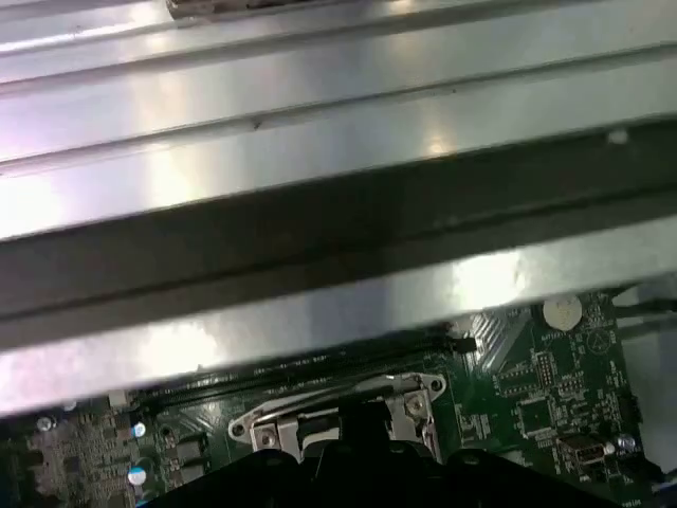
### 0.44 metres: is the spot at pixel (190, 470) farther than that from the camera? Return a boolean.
false

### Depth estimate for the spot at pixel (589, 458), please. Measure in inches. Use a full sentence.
From where the picture was taken, the spot at pixel (589, 458) is about 7.6 inches away.

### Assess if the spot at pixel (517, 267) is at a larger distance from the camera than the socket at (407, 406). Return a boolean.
false

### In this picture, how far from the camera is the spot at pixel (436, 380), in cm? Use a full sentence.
From the lens, the spot at pixel (436, 380) is about 20.1 centimetres away.

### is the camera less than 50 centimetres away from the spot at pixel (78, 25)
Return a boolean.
true

